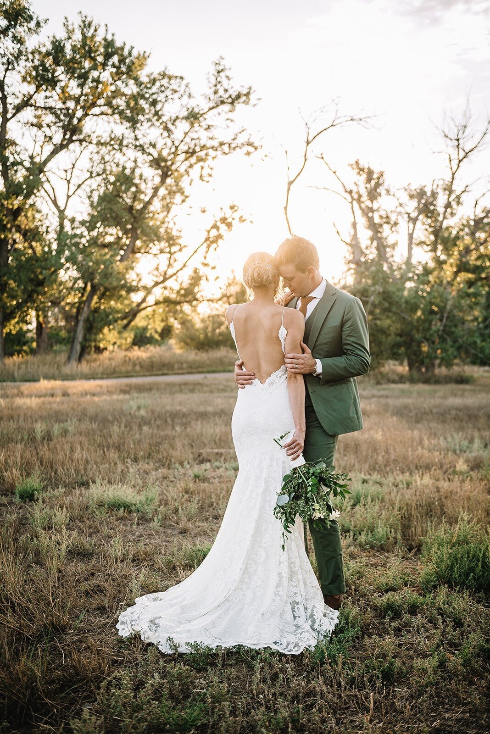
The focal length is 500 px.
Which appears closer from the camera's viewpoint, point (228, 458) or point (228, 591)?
point (228, 591)

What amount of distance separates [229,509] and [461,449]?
6.88 metres

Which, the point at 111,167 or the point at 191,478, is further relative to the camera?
the point at 111,167

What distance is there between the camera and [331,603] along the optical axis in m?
3.87

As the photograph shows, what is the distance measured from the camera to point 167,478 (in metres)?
7.64

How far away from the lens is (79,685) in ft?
10.1

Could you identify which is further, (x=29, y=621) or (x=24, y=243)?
(x=24, y=243)

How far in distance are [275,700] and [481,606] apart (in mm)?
1988

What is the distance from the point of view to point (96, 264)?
25.5 m

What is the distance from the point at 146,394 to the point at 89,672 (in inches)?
562

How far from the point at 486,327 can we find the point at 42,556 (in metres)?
25.2

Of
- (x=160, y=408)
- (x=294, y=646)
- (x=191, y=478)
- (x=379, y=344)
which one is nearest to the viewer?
(x=294, y=646)

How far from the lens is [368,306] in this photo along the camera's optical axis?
78.0ft

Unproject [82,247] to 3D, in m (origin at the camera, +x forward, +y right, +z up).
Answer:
(25.62, -8.32, 6.15)

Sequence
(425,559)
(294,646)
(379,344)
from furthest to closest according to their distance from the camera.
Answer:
1. (379,344)
2. (425,559)
3. (294,646)

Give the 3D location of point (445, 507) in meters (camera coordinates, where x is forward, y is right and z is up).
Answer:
(6.05, 2.43, -1.70)

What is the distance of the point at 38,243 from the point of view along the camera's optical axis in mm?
26094

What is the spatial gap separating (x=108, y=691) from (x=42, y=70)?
28.0 meters

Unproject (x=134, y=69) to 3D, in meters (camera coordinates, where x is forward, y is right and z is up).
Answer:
(26.08, -5.78, 15.53)

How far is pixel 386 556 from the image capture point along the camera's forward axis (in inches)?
200

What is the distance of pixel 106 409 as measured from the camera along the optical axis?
12.9 metres

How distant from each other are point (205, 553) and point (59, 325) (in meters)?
30.5

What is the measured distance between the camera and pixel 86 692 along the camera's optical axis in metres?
3.03
